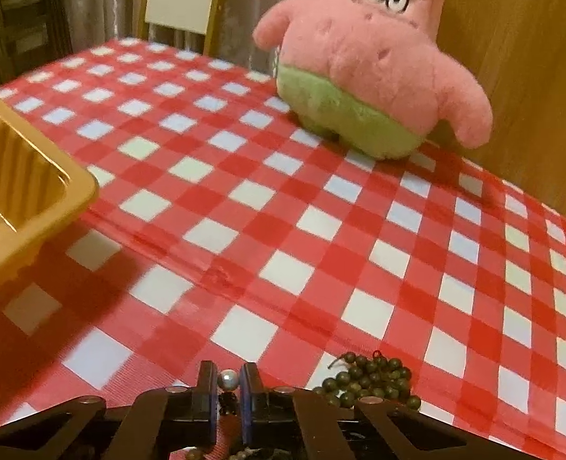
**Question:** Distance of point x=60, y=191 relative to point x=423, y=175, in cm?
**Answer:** 30.5cm or so.

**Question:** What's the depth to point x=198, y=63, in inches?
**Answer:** Roughly 18.5in from the viewpoint.

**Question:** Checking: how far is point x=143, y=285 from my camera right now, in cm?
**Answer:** The camera is 21.0cm from point x=143, y=285.

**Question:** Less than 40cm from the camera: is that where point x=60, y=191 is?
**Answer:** yes

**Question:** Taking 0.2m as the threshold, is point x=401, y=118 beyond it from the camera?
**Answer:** yes

